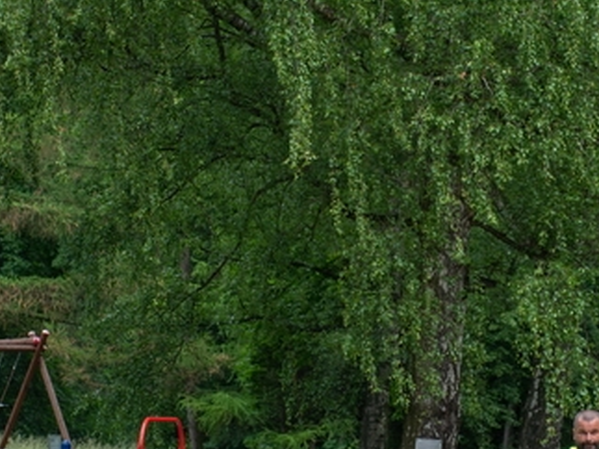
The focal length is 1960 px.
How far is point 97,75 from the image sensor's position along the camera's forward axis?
1795cm

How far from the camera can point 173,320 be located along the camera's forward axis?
22.4 metres

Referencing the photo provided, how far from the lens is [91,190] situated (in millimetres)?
21445

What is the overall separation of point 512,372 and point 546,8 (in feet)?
56.9

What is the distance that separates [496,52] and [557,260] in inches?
74.8

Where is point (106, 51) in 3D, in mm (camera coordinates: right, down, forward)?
(-1725, -1552, 17636)

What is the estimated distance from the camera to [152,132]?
19.7 metres

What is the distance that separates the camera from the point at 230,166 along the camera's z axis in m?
20.7

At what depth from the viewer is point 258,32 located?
60.8ft

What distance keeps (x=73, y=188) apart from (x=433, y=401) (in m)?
6.71

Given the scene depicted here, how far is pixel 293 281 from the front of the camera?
79.3ft

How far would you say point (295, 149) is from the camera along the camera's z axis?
51.7 ft

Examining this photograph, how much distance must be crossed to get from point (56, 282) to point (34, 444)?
205 inches

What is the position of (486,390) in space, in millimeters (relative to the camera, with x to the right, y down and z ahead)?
(3369, 2986, 35125)

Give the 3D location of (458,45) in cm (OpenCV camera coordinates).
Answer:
(133, -149, 1632)

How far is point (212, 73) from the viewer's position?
19.7 meters

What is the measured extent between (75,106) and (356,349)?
3.79 m

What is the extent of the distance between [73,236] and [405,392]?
5641 millimetres
